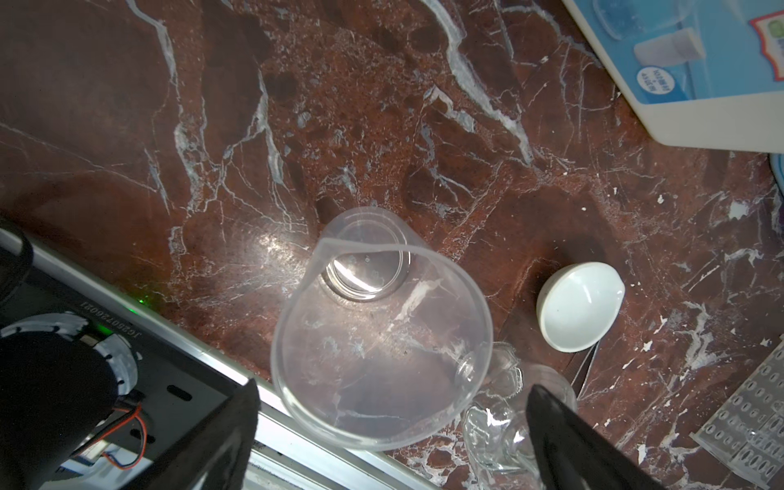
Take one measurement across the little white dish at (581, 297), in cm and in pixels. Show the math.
True size ≈ 6.7 cm
Edges: (539, 325), (623, 283)
Size in the image = √((623 - 539)² + (325 - 283)²) = 94 px
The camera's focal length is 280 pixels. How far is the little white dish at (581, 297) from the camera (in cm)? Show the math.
Depth = focal length × true size / size in the image = 280 × 6.7 / 94 = 20.0 cm
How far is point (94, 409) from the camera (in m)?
0.145
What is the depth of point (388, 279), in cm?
18.7
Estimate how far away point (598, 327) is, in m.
0.205
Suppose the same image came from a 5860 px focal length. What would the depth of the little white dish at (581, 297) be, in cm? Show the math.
Depth = focal length × true size / size in the image = 5860 × 6.7 / 94 = 417.7 cm
